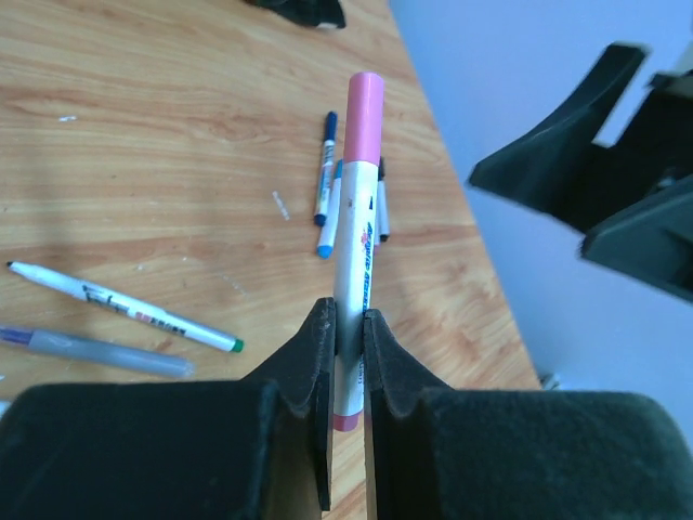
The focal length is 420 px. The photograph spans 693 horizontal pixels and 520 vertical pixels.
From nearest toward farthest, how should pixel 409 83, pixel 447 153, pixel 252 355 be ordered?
1. pixel 252 355
2. pixel 409 83
3. pixel 447 153

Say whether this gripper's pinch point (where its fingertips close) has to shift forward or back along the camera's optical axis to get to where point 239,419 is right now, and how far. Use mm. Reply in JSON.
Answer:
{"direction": "back", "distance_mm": 112}

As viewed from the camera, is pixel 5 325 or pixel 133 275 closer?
pixel 5 325

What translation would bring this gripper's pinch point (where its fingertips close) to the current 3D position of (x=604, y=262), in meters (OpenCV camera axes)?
(0.097, -0.019, 0.011)

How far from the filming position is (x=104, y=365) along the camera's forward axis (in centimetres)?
21.8

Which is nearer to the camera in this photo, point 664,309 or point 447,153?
point 664,309

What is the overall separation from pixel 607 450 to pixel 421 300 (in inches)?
16.99

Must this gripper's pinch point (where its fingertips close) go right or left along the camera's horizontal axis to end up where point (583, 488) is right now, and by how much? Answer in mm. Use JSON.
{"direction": "right", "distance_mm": 17}

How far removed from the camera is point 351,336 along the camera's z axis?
0.142 metres

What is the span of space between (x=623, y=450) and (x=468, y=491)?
1.2 cm

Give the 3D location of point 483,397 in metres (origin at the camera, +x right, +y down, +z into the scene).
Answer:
(0.011, 0.011, 0.035)

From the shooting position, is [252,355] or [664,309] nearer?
[252,355]

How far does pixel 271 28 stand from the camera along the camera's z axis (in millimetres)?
430

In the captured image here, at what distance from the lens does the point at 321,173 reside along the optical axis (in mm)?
401

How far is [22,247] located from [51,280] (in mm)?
23

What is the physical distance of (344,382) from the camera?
142mm

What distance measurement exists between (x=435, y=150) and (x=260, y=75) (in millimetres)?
315

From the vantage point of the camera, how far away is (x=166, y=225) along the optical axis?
271 millimetres

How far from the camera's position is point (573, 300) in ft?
2.066

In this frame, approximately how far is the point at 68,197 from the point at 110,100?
80mm

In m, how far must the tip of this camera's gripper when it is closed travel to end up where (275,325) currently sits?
0.169

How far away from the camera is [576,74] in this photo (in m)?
0.589

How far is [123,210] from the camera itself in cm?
25.5

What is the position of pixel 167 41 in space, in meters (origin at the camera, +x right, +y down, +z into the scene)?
(-0.144, -0.172, 0.324)

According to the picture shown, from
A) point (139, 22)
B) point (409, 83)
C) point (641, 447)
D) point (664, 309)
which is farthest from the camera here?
point (409, 83)

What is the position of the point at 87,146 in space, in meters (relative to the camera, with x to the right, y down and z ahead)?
(-0.160, -0.070, 0.251)

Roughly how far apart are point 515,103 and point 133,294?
23.94 inches
